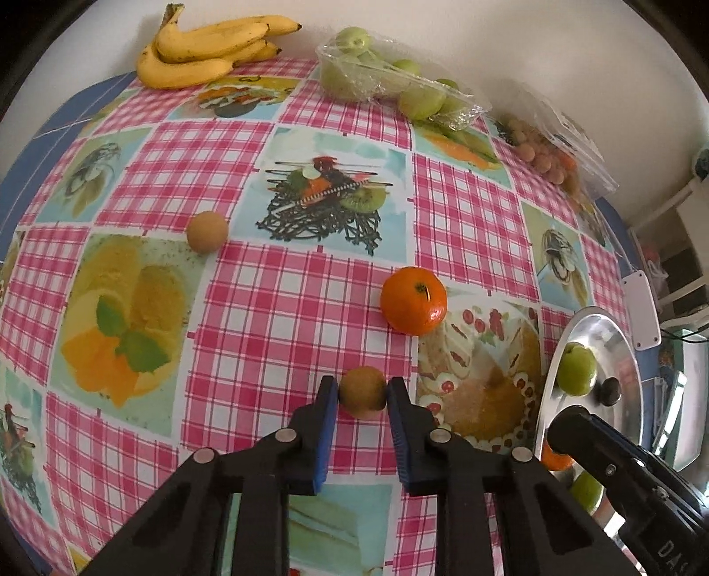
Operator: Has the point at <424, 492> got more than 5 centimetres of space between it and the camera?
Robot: yes
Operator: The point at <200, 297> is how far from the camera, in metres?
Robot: 0.138 metres
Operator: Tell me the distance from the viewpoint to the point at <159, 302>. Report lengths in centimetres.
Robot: 13.0 centimetres
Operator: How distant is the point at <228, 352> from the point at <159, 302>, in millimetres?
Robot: 56 millimetres
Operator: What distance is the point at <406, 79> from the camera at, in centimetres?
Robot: 18.5 centimetres
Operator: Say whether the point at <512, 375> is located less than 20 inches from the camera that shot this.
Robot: yes
